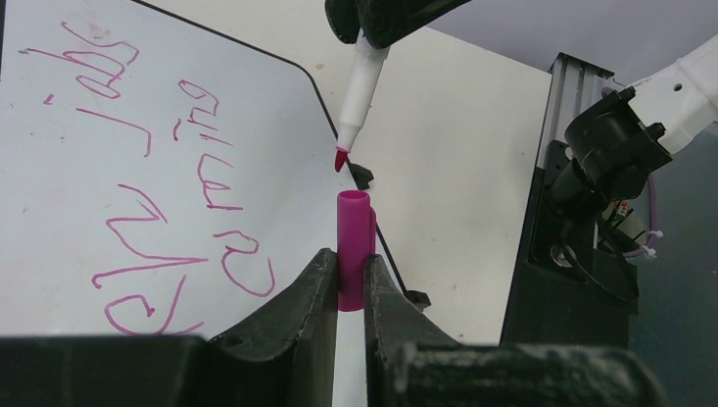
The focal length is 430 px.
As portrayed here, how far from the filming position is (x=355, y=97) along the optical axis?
0.127 metres

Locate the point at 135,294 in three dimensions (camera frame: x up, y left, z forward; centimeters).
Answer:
(-5.1, 12.5, 23.6)

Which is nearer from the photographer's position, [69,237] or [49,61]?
[69,237]

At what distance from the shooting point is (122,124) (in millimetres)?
304

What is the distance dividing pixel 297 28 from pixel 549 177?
0.411 metres

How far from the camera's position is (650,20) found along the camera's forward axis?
0.607m

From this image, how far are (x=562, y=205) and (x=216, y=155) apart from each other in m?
0.382

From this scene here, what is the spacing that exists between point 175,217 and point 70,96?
0.110 m

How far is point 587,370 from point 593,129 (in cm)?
43.6

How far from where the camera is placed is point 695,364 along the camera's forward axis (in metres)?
0.418

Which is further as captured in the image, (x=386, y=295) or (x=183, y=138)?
(x=183, y=138)

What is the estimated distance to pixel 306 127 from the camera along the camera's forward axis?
45.4 cm

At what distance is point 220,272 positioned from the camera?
0.919ft

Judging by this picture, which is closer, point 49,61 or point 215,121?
point 49,61

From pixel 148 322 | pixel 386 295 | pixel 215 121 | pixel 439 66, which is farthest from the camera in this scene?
pixel 439 66

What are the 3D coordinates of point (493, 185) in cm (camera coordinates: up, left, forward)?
(2.1, -16.5, 51.7)

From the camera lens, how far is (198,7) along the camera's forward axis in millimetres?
625

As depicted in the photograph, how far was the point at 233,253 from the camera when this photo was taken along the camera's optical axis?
296 mm

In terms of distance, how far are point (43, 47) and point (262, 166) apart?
17.3 cm

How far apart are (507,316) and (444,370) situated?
1.396 ft

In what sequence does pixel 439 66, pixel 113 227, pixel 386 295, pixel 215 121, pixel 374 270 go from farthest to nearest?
pixel 439 66, pixel 215 121, pixel 113 227, pixel 374 270, pixel 386 295

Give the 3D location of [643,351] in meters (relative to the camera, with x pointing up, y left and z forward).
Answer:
(-0.150, -0.288, 0.417)

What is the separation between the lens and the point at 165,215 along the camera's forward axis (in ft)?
0.918
